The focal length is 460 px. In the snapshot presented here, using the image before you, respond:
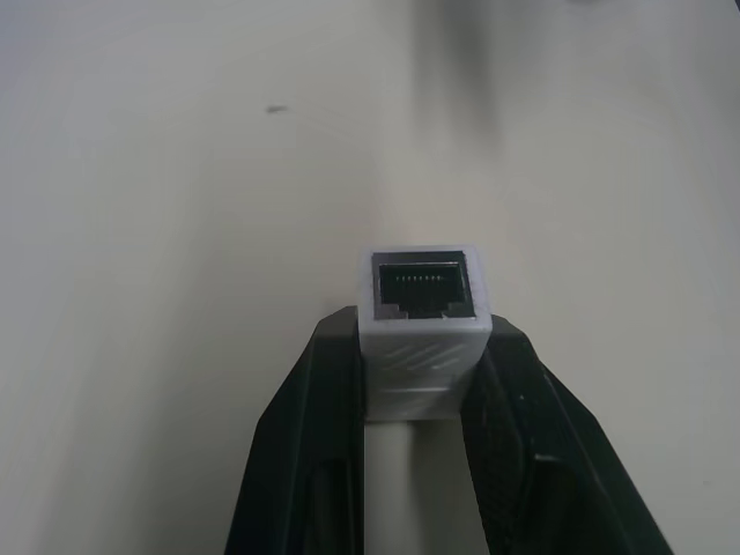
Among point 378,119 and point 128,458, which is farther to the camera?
point 378,119

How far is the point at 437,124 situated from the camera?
14.0 cm

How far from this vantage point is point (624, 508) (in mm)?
56

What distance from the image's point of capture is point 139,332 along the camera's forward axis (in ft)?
0.333

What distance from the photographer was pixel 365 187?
0.128 metres

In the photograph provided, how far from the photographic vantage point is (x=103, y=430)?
0.091 meters

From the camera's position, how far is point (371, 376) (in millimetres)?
79

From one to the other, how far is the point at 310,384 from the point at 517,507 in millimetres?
33

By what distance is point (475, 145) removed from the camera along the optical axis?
138 millimetres

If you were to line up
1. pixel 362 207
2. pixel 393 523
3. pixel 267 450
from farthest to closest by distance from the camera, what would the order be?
1. pixel 362 207
2. pixel 393 523
3. pixel 267 450

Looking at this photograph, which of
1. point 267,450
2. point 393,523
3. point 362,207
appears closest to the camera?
point 267,450

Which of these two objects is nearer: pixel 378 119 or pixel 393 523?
pixel 393 523

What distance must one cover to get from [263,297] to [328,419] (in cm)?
5.0

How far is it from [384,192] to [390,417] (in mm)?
64

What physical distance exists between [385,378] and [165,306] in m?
0.057

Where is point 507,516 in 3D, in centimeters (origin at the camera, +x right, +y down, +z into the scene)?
(2.0, 3.4, 6.5)

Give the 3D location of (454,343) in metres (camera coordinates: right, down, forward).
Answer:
(0.014, 0.010, 0.073)

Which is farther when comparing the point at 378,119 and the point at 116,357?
the point at 378,119

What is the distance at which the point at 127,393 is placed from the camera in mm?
95

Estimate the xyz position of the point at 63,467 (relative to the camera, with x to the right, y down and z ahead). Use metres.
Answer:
(-0.060, 0.037, 0.087)

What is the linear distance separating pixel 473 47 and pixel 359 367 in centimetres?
13.0

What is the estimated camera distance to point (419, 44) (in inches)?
6.07

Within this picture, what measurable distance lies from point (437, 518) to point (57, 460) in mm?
75
